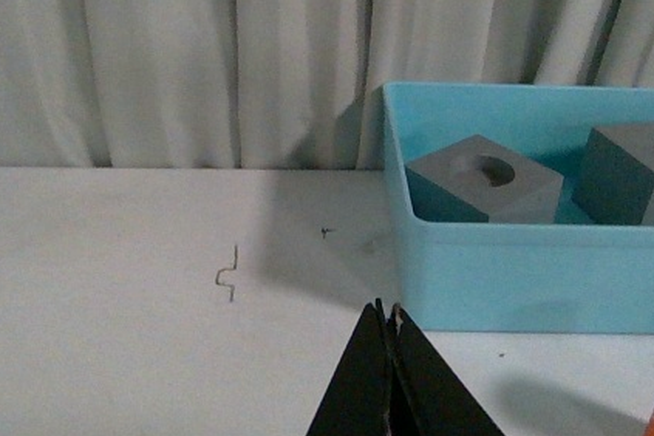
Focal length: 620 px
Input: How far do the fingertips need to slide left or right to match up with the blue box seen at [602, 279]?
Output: right: 18.8 centimeters
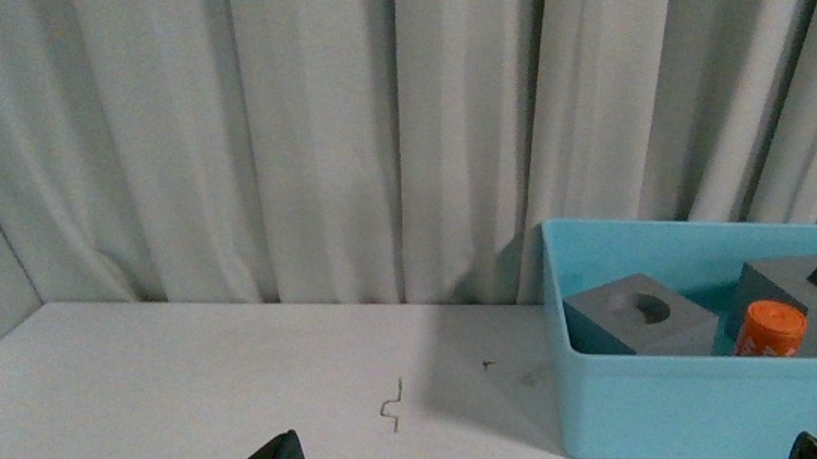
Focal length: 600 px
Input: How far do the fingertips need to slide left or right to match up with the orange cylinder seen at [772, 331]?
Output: right: 22.1 centimeters
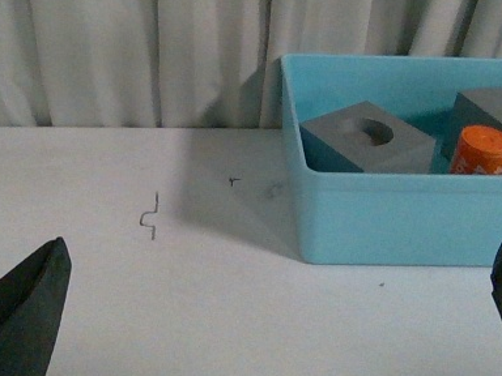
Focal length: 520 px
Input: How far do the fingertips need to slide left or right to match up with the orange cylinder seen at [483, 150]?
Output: right: 22.3 centimeters
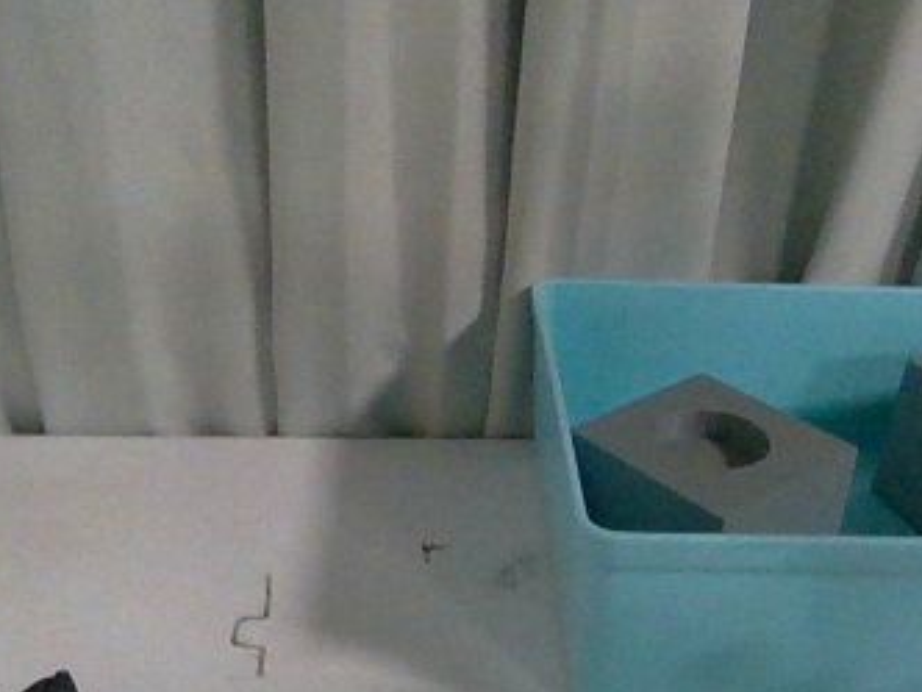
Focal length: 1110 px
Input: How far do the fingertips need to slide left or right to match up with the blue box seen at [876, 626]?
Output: right: 16.8 centimeters
